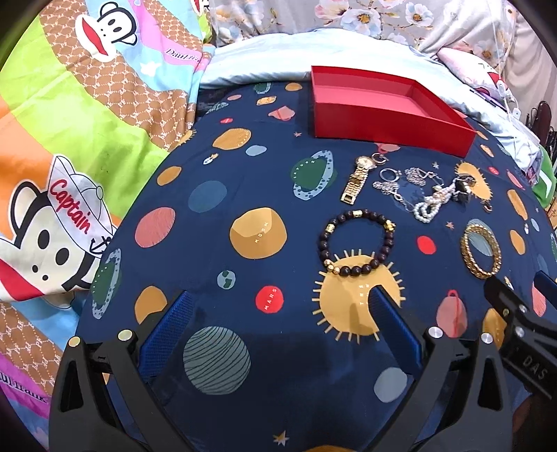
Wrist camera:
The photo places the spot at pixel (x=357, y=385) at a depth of ten centimetres.
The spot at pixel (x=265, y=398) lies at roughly ten centimetres from the camera.
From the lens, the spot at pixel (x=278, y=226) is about eighteen centimetres away.
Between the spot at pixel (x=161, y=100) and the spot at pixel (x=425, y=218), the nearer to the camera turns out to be the spot at pixel (x=425, y=218).
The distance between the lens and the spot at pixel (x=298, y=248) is sixteen centimetres.
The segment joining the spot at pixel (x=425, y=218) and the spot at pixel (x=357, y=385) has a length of fifteen centimetres.
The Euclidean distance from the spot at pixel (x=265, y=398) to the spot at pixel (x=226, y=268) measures ten centimetres.
